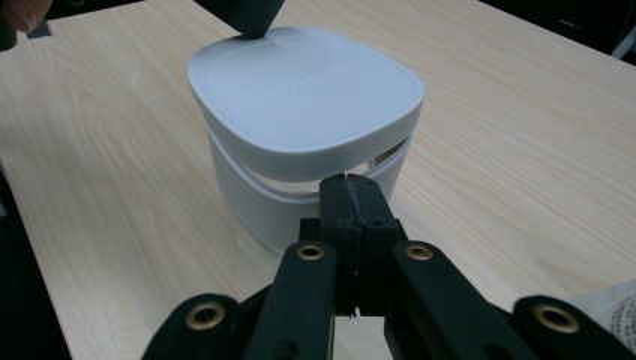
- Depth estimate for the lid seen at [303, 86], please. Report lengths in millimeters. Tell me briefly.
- The lid seen at [303, 86] has a depth from the camera of 98 millimeters.
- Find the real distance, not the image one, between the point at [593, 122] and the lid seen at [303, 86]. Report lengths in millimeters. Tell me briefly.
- The distance of the point at [593, 122] from the lid seen at [303, 86] is about 347 millimeters.
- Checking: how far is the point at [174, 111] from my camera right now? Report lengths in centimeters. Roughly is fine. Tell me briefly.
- In this image, the depth of the point at [174, 111] is roughly 28 centimeters.
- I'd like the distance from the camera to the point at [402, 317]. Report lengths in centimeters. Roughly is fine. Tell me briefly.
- The distance between the lens and the point at [402, 317] is 7 centimeters.
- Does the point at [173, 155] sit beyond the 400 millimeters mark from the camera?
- No
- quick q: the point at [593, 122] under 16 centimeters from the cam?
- No
